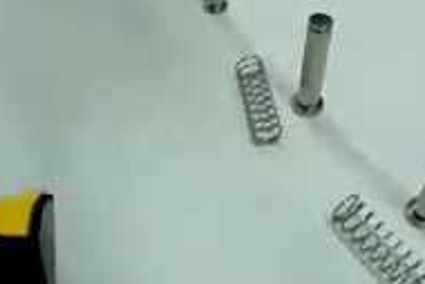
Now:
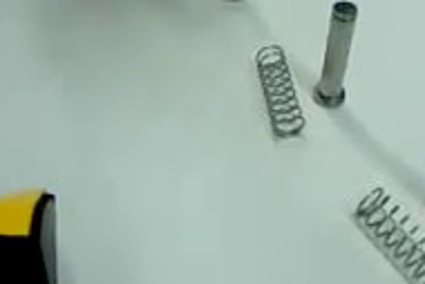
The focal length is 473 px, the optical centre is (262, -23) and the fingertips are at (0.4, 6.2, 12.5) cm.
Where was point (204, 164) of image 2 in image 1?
[187, 169]
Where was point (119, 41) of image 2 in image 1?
[103, 47]
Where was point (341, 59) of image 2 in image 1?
[318, 69]
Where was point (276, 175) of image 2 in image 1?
[256, 182]
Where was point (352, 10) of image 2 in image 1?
[328, 22]
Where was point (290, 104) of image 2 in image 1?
[269, 113]
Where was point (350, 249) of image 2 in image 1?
[329, 253]
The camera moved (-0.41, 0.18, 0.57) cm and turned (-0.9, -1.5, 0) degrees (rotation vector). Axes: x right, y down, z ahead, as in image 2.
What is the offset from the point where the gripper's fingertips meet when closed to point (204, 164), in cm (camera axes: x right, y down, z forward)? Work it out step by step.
Same point in image 1: (187, 169)
Lens distortion: too large to triangulate
Depth ≈ 20.0 cm
Right of the camera ≈ -2.6 cm
Down from the camera ≈ 8.4 cm
Offset = (right, down, depth) - fingertips = (-2.6, 8.4, 20.0) - (0.4, 6.2, 12.5) = (-3.0, 2.2, 7.5) cm
If I closed now, would that point be between the fingertips? no
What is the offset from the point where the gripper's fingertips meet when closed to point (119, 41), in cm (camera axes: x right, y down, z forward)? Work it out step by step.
Same point in image 1: (103, 47)
Lens distortion: small
Corrected for the turn = (103, 47) rotated by (0.9, 1.5, 0) degrees = (117, 39)
Parallax in x = 117 - 119 = -2 px, too small to triangulate
Depth ≈ 26.7 cm
Right of the camera ≈ -8.4 cm
Down from the camera ≈ 3.7 cm
Offset = (right, down, depth) - fingertips = (-8.4, 3.7, 26.7) - (0.4, 6.2, 12.5) = (-8.8, -2.5, 14.2) cm
If I closed now, would that point be between the fingertips? no
